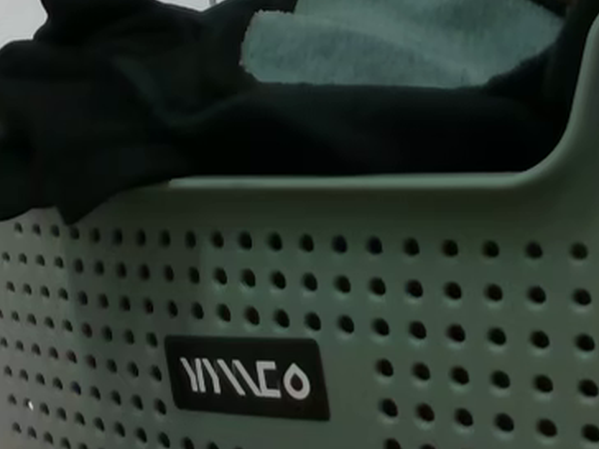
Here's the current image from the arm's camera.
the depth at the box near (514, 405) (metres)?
0.227 meters
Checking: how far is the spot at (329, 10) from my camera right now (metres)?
0.375 meters
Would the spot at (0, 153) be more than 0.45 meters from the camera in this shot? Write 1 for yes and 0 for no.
0
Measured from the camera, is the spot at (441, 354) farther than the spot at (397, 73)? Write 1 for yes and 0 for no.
0
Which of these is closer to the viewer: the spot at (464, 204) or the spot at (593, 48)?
The spot at (593, 48)
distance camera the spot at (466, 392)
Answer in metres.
0.234 meters
